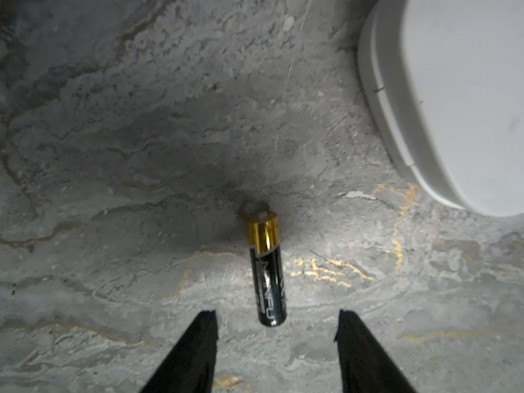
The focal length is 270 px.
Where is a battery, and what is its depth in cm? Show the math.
Position in the image: (262, 219)
Endpoints: (252, 267), (281, 263)
Size in pixels = √((281 - 252)² + (267 - 263)²) = 29 px
Actual size ≈ 1.3 cm
Depth = focal length × actual size / size in pixels = 270 × 1.3 / 29 = 12.1 cm
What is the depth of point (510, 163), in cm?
9.5
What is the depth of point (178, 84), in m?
0.12
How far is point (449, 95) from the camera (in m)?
0.09
